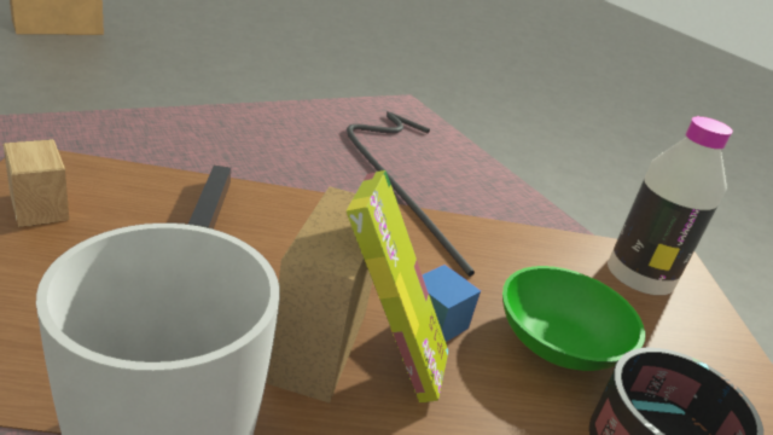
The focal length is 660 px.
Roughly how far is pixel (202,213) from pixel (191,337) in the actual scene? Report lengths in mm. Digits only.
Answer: 163
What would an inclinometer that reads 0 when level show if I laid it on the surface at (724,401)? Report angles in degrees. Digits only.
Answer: 90
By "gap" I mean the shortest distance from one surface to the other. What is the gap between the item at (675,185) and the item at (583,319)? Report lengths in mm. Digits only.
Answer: 66
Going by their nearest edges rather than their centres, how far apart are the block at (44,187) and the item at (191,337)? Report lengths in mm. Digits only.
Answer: 178
